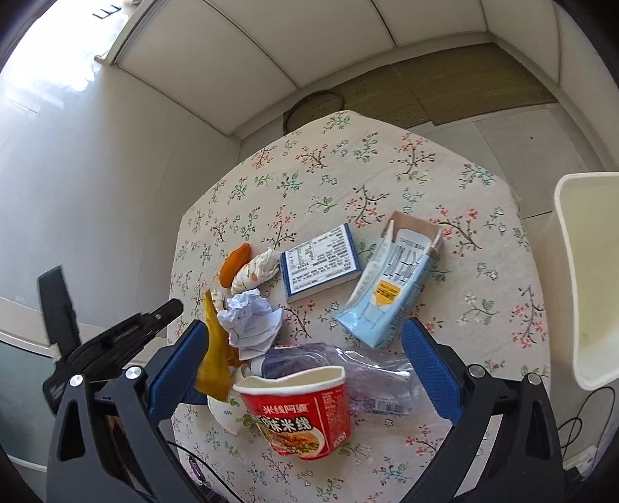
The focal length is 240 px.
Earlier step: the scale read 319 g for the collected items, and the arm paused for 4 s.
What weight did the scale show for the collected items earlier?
319 g
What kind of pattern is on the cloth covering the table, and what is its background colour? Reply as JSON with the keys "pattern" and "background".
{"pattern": "floral sprigs", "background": "cream"}
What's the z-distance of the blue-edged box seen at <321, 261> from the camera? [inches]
10.0 in
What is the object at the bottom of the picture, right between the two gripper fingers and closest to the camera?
A red instant noodle cup
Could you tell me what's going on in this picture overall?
A robot gripper with blue pads reaches over a cloth-covered table scattered with what looks like rubbish. There are empty-looking packages, a clear plastic bottle, crumpled paper and a food container on it. A pale open bin stands to the right of the table.
